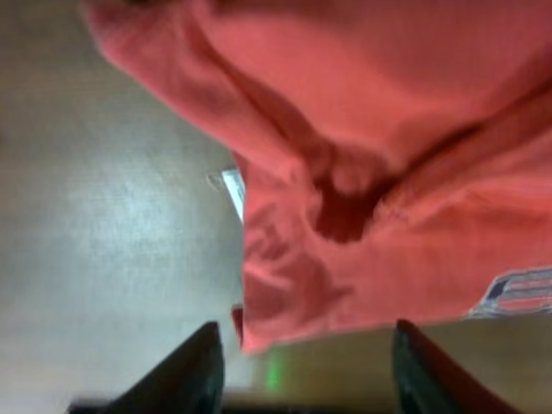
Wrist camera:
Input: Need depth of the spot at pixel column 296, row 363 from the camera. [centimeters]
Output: 28.9 centimeters
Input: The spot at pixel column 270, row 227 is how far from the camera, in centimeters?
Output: 19.2 centimeters
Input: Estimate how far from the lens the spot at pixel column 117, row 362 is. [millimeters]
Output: 325 millimeters
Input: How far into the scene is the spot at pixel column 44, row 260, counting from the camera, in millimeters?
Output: 256 millimeters
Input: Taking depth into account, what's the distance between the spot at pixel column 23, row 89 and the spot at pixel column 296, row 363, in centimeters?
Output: 24.4 centimeters
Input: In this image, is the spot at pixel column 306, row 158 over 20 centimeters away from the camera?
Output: No
